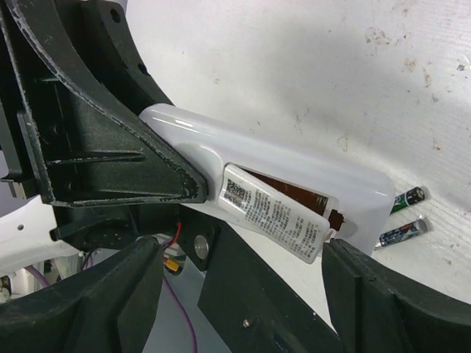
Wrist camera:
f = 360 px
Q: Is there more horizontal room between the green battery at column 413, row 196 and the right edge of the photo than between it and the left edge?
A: no
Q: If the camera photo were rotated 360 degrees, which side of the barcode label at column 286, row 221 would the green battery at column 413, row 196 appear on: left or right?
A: right
